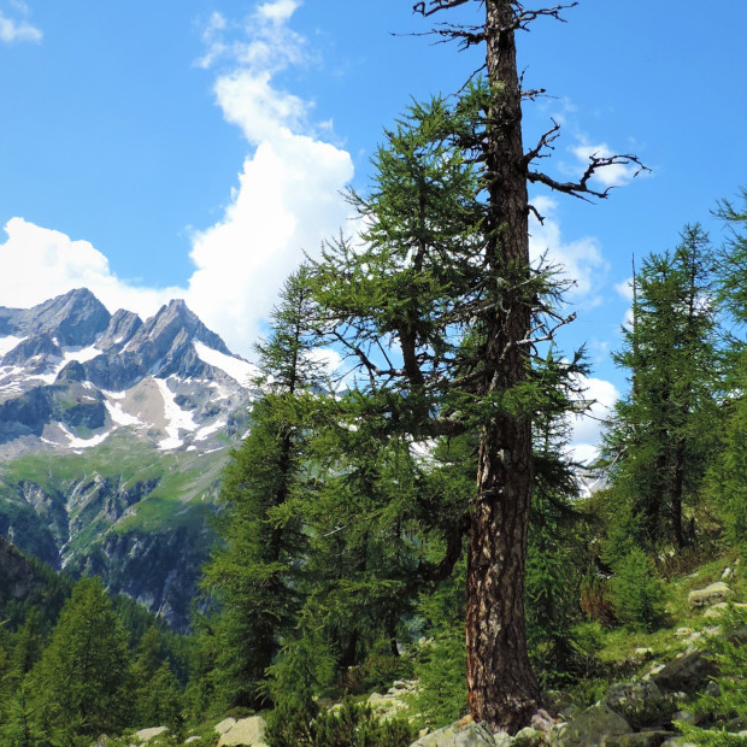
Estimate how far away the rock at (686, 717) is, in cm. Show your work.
Endpoints: (672, 722), (706, 716)
Actual size ≈ 35.1 cm
Apparent size = sqrt((706 - 672)^2 + (722 - 716)^2) = 35 px
Focal length ≈ 550 px
Depth = focal length * actual size / apparent size = 550 * 35.1 / 35 = 551.6 cm
